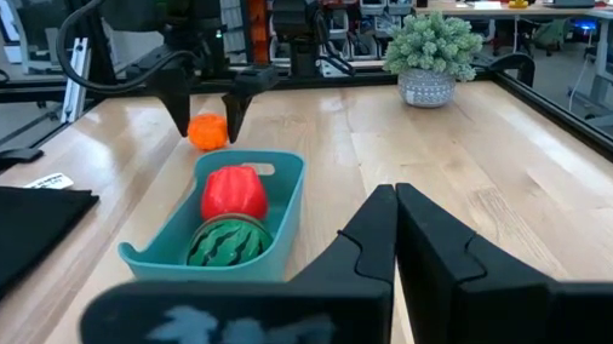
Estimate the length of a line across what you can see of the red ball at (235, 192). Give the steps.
Real size: about 5.0 cm
Endpoints: (204, 192), (264, 192)
Apparent size = 264 - 204 = 60 px
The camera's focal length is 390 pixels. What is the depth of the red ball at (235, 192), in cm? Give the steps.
Depth = focal length * real size / apparent size = 390 * 5.0 / 60 = 32.5 cm
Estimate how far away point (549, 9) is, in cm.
218.5
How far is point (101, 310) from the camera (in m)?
0.04
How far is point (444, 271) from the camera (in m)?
0.06
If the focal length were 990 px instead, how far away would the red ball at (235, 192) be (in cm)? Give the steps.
Depth = focal length * real size / apparent size = 990 * 5.0 / 60 = 82.5 cm
